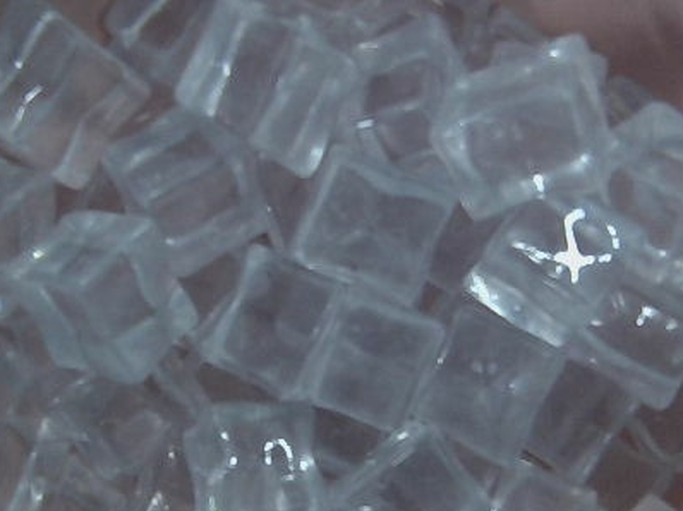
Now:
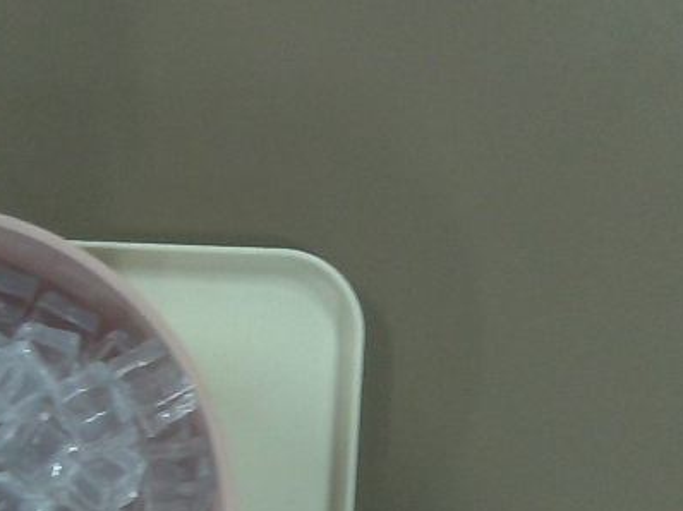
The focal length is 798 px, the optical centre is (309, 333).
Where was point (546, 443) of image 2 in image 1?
out of view
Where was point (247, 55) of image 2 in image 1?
out of view
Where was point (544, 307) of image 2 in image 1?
out of view
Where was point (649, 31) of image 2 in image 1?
out of view
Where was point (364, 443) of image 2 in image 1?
out of view
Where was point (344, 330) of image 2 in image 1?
out of view
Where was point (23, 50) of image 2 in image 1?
out of view
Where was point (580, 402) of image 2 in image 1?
out of view
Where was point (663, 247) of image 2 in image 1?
out of view
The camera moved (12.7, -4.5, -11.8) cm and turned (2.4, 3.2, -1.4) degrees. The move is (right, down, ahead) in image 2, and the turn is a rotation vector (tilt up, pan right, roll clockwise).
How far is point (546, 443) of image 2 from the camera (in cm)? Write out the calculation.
Same point in image 1: out of view, so can't triangulate
Depth ~ 33.3 cm
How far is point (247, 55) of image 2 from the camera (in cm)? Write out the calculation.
Same point in image 1: out of view, so can't triangulate
Depth ~ 33.5 cm
